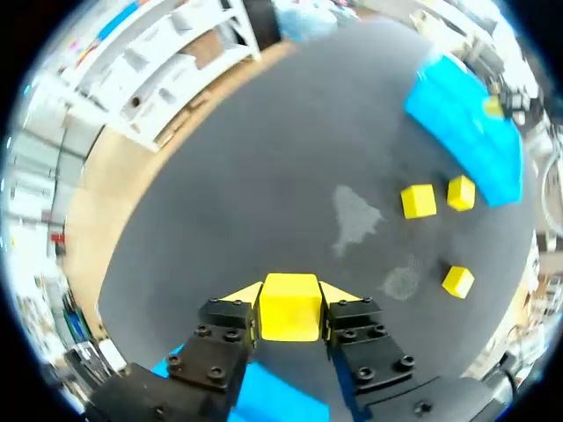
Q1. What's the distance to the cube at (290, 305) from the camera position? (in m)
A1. The depth is 0.091 m.

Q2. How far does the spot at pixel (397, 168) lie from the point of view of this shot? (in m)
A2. Around 0.196 m.

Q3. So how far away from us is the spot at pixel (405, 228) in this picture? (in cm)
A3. Approximately 18.8 cm.

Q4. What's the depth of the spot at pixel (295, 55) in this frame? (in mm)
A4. Looks like 234 mm.

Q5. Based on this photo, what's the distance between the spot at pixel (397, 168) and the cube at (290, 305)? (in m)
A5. Just about 0.199 m.

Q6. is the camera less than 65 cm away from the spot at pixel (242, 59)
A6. nope

